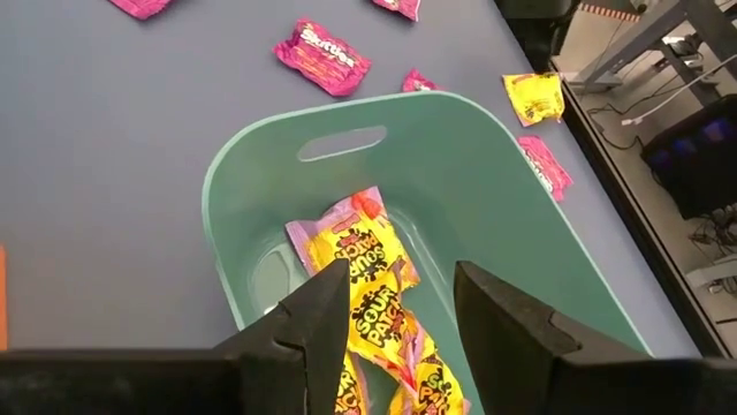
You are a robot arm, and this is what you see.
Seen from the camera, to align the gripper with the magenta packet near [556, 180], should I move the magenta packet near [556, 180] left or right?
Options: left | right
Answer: left
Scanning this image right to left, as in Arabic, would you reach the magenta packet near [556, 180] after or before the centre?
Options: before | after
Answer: before
